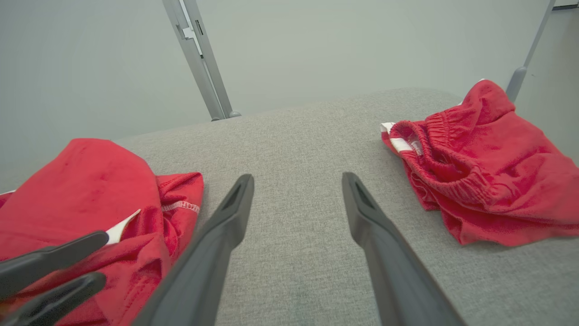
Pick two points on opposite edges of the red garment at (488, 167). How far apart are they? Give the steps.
Actual size: about 12.2 cm
Edge pixels: (452, 107), (533, 241)
Size in the image = sqrt((533 - 452)^2 + (241 - 107)^2) = 157 px
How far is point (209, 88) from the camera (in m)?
0.663
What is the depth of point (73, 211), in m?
0.184
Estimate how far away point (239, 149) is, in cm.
30.4
